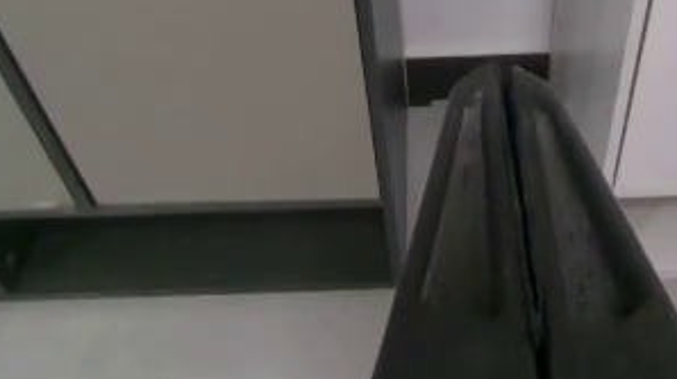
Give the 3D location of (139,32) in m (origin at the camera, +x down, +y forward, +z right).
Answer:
(-0.099, 0.480, -0.123)

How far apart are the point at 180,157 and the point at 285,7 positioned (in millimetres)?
166

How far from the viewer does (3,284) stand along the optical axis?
719 millimetres

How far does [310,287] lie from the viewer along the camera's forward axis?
27.86 inches

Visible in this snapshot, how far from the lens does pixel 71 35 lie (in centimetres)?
48.6

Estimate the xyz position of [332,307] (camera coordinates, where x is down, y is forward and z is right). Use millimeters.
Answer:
(107, 700, -3)

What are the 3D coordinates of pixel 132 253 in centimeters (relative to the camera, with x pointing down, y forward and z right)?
(5.8, 74.5, -19.1)

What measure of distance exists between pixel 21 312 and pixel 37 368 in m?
0.07

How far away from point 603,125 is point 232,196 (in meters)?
0.29

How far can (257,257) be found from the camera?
724mm

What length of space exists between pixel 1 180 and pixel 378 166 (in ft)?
0.93

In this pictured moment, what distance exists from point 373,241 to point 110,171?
0.813 feet

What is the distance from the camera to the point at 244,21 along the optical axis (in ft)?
1.53

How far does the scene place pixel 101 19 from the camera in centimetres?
47.5

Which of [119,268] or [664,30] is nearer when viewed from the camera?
[664,30]

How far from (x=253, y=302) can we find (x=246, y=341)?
1.51 inches

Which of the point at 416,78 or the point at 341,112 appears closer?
the point at 341,112

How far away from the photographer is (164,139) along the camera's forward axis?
557mm

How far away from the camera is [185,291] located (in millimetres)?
724

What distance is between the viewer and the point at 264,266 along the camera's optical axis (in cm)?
71.9

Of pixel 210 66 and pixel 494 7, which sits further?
pixel 494 7
